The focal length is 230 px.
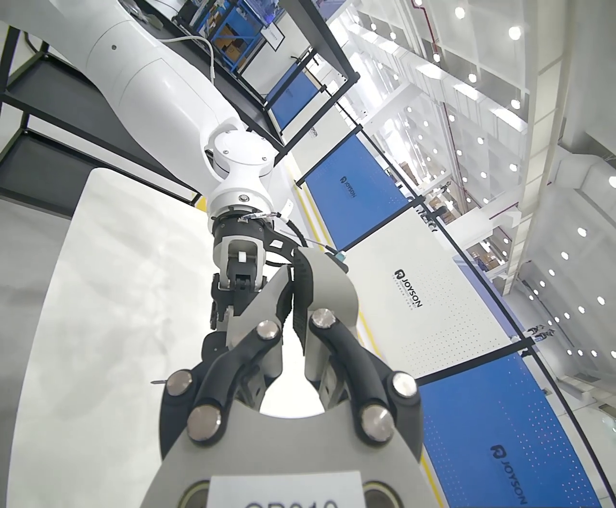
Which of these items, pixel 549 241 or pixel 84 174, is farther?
pixel 549 241

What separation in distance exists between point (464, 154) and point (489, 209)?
1225 millimetres

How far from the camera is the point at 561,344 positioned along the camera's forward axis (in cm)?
373.6

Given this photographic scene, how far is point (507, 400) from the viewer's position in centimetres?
93.9

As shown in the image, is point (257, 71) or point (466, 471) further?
point (257, 71)

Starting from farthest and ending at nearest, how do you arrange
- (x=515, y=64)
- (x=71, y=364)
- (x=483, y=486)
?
(x=515, y=64) → (x=483, y=486) → (x=71, y=364)

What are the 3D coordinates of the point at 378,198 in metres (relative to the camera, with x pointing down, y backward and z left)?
(-0.283, -1.564, -0.482)

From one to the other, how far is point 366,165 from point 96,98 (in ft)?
4.807

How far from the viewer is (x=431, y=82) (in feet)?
10.335

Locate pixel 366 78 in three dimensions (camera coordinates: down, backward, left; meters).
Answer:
(-2.401, -3.434, -0.910)

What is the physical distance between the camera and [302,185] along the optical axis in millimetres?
1913

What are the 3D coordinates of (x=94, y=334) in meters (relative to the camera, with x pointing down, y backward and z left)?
(0.108, -0.262, 0.245)

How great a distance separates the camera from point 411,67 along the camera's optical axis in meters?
3.170

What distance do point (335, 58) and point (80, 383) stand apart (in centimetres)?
83.7

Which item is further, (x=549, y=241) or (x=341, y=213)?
(x=549, y=241)

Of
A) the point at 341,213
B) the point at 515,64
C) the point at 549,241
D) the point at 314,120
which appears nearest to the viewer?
the point at 314,120

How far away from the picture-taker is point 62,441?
0.194m

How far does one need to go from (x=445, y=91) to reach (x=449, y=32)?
66.5cm

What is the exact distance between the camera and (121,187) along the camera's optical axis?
38.5 cm

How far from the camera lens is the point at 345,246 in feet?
5.209

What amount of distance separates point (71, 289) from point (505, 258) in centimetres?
499.5

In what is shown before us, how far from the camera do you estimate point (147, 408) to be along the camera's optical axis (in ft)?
0.871

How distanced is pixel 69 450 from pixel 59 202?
88.8cm
